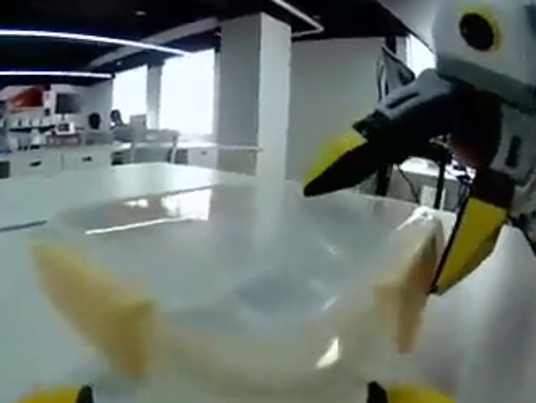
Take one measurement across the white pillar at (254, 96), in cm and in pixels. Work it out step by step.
Real size ≈ 105.4 cm
Opposite edges: (216, 95), (288, 97)
Size in pixels = √((288 - 216)² + (97 - 95)²) = 72 px
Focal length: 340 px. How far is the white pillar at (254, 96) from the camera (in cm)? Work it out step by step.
Depth = focal length × real size / size in pixels = 340 × 105.4 / 72 = 497.7 cm
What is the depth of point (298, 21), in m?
4.442
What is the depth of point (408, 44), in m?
3.722
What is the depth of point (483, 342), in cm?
18.5
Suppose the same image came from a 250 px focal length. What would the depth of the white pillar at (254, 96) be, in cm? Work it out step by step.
Depth = focal length × real size / size in pixels = 250 × 105.4 / 72 = 366.0 cm
